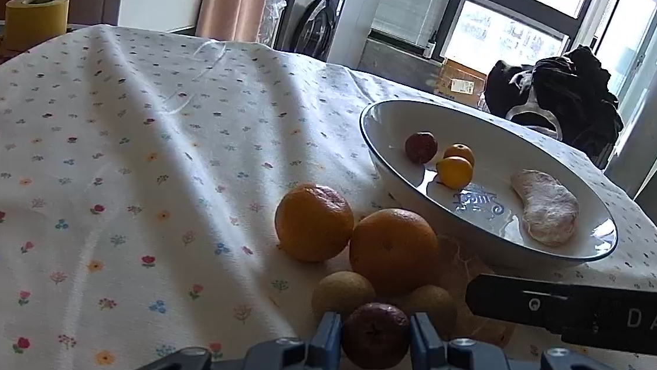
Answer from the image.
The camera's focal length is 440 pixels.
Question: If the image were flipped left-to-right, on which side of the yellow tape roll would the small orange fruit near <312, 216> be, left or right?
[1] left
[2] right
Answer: [1]

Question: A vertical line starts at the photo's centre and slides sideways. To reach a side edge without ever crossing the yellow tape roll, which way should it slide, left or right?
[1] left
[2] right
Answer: [2]

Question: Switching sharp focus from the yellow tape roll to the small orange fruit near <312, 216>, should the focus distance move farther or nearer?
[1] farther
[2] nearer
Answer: [2]

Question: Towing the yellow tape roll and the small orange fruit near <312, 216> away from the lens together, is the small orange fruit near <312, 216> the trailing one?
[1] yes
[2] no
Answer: [1]

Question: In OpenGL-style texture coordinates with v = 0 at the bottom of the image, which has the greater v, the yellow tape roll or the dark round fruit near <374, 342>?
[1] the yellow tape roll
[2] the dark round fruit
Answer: [1]

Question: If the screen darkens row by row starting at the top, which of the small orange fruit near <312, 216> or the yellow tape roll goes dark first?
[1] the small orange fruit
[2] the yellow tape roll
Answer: [2]

